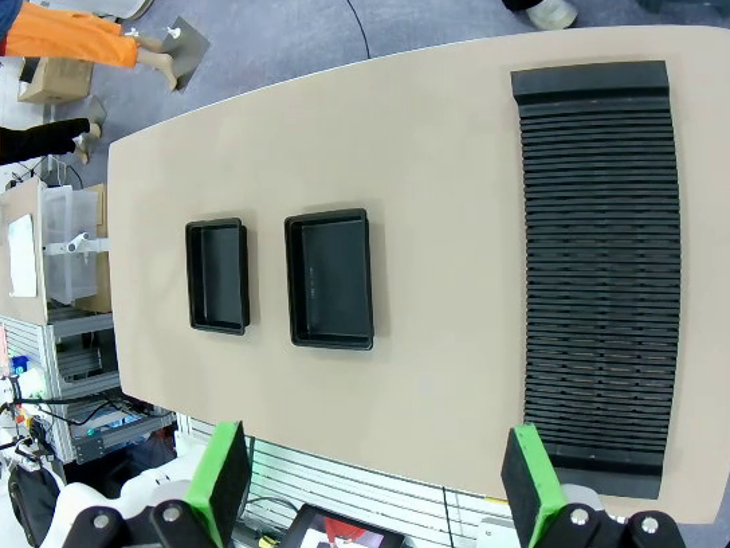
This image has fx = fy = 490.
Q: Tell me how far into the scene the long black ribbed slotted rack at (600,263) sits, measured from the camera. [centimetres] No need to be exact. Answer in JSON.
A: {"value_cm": 49}
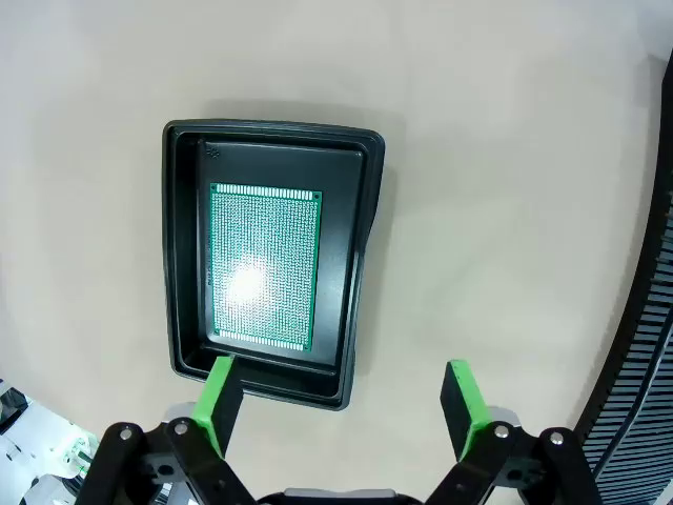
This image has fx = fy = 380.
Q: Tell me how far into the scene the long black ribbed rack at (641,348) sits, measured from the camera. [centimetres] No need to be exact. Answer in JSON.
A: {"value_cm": 21}
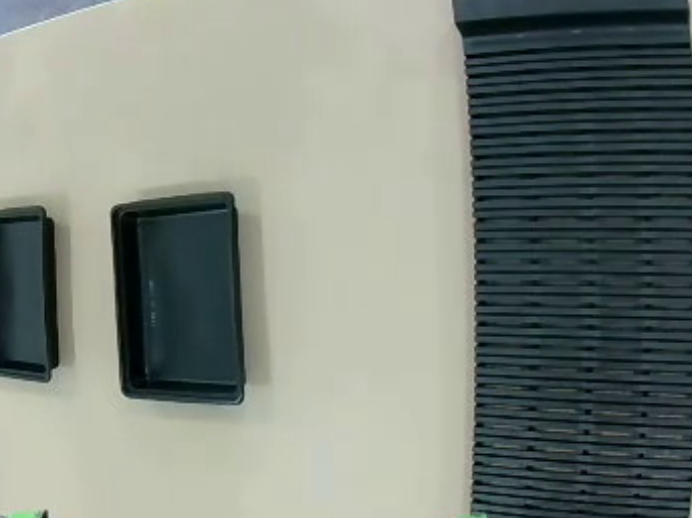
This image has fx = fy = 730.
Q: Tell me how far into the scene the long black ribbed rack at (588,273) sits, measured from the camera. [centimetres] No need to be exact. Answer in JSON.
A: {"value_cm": 52}
